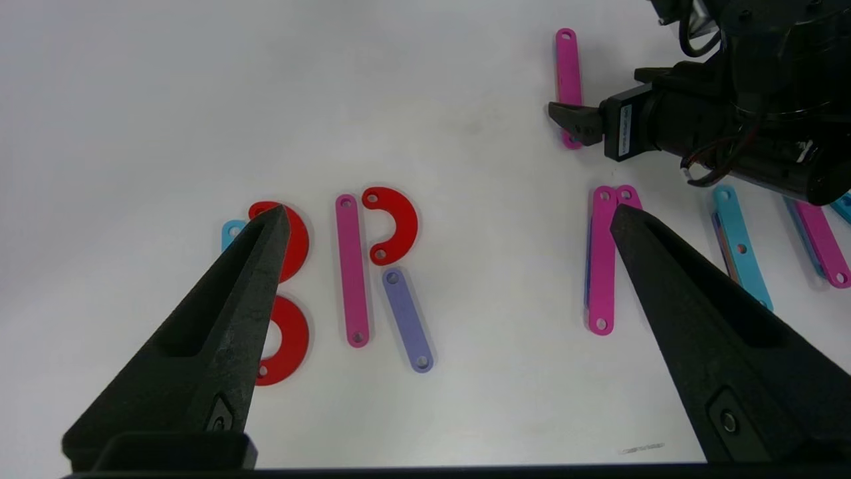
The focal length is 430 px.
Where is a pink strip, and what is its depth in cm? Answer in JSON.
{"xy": [356, 313], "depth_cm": 34.7}
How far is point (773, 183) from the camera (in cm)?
26.2
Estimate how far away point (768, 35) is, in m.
0.220
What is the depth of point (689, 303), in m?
0.089
